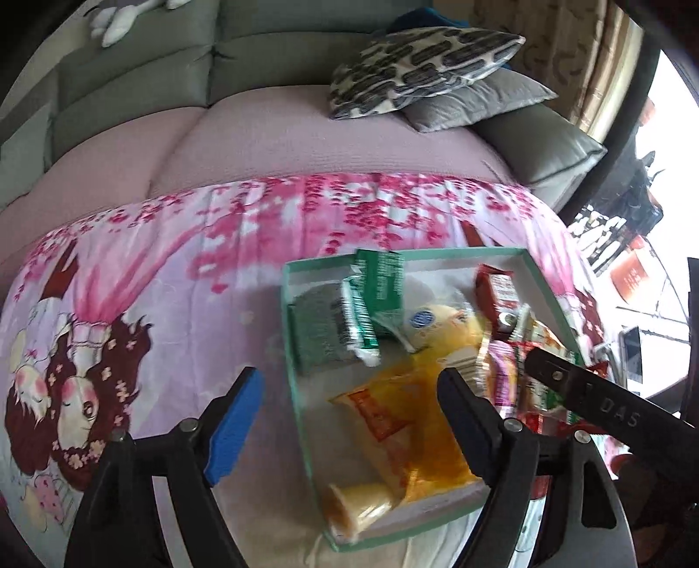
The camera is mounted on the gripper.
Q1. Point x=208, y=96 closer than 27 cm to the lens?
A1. no

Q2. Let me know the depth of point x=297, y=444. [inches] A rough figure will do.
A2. 7 in

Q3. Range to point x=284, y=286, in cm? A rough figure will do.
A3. 21 cm

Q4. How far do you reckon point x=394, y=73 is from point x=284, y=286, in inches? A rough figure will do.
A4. 18 in

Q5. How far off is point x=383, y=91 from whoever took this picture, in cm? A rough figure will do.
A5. 39 cm

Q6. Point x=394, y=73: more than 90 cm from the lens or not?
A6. no

